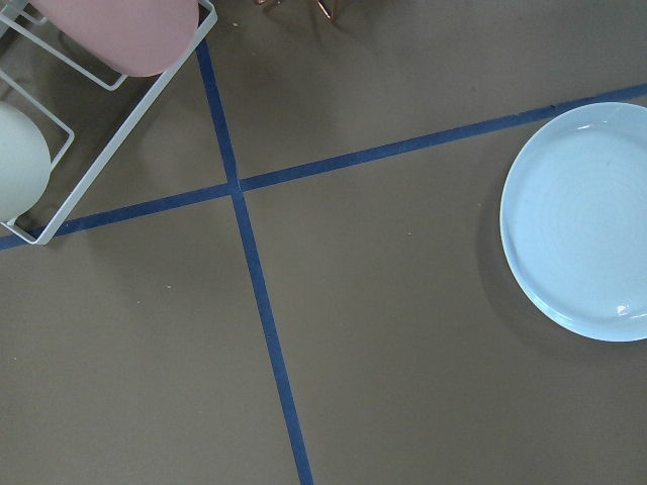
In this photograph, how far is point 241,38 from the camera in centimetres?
37.5

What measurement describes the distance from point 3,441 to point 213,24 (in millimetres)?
359

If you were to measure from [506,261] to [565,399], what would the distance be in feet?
0.400

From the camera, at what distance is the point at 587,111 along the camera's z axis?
378 mm

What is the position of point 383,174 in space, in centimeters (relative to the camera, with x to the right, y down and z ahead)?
(4.8, -5.7, 37.8)

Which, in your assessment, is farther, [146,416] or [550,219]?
[550,219]

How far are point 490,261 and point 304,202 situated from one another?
15.8cm

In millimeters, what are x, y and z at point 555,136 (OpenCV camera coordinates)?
(188, -88, 381)

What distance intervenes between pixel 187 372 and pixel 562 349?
0.300 m

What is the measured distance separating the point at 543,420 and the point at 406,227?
0.191 meters

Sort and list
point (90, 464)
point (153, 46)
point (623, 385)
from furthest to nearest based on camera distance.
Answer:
point (623, 385)
point (90, 464)
point (153, 46)

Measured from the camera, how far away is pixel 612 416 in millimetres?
382

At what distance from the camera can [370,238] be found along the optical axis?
37.5cm

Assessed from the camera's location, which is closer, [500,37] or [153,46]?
[153,46]

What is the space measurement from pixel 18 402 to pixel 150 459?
10.8 centimetres

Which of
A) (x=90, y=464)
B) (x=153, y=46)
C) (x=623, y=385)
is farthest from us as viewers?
(x=623, y=385)

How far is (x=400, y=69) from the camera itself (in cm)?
38.2

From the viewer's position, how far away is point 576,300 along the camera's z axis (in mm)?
381

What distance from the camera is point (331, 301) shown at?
371 millimetres

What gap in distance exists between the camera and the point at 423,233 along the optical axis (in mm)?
378

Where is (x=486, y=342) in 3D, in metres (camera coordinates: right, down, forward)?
(0.131, 0.078, 0.378)

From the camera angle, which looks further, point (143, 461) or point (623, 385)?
point (623, 385)

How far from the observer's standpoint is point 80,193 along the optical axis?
36.2 cm
